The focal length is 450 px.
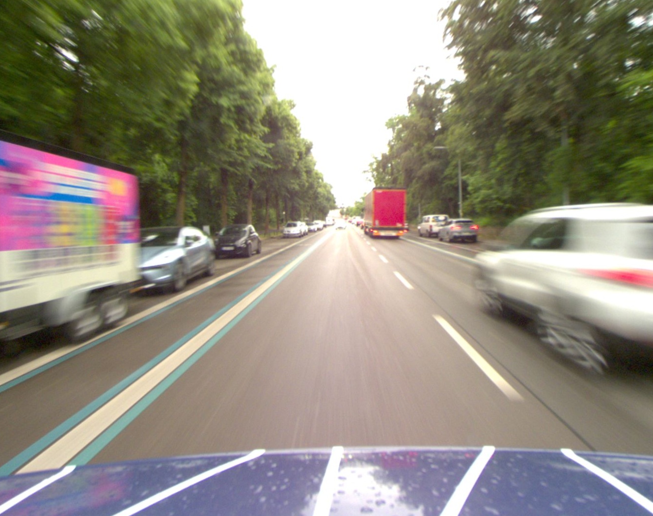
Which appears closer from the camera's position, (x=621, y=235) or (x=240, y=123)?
(x=621, y=235)

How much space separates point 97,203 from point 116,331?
1.97 m

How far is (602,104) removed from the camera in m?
18.3

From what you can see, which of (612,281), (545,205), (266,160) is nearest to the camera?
(612,281)

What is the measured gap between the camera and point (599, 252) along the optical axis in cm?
412

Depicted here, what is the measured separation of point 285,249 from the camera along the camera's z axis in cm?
2598

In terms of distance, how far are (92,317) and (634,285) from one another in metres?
6.43

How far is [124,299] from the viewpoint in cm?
754

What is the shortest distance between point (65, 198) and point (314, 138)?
37555mm

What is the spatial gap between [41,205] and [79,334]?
177 centimetres

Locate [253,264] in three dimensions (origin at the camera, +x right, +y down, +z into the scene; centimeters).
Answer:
(-277, 23, 1733)

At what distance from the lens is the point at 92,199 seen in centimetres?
682

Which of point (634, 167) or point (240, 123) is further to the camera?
point (240, 123)

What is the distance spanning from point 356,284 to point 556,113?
1246 centimetres

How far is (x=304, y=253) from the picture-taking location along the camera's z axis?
22.3 m

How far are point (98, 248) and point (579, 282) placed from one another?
6539 mm

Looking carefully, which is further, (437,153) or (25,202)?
(437,153)

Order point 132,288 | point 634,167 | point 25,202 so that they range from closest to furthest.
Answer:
point 25,202
point 132,288
point 634,167

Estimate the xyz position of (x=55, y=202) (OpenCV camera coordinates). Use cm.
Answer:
(-357, -75, 597)

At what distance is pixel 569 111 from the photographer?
1997cm

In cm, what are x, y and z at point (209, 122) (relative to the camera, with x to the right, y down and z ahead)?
(-645, -753, 2449)

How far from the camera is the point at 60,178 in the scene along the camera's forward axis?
6.08 m

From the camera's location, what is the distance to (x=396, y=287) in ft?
35.1
